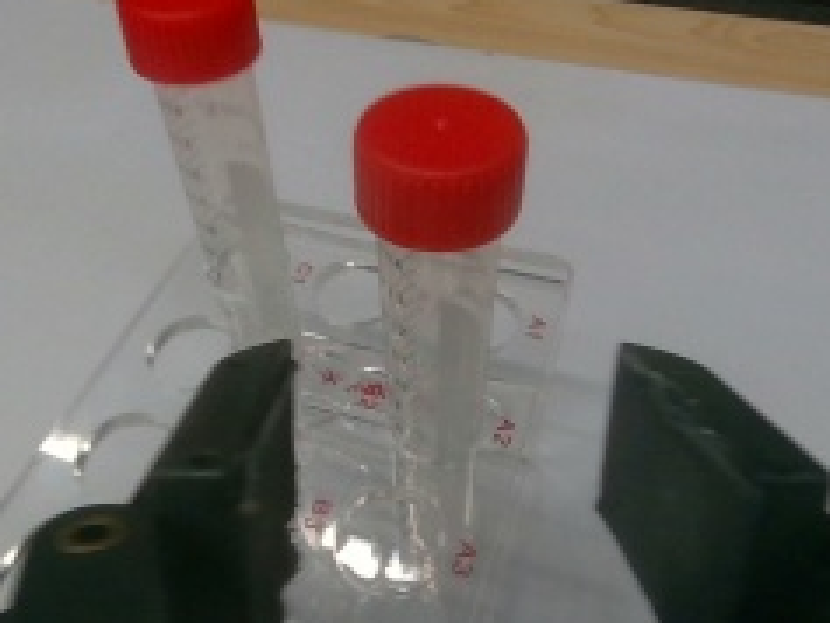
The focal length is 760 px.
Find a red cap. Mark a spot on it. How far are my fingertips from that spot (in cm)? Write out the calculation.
Where the fingertips would meet: pixel (437, 420), depth ≈ 11.2 cm
Red cap: pixel (443, 134), depth ≈ 8.7 cm
Ahead = object depth − fingertip depth = 8.7 − 11.2 = -2.5 cm
Right of the fingertips ≈ -0.1 cm
Down from the fingertips ≈ -3.4 cm
Distance = √(ahead² + right² + down²) = √((-2.5)² + (-0.1)² + (-3.4)²) = 4.2 cm
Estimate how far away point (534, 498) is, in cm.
19.8
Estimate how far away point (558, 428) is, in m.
0.210
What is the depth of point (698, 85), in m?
0.304
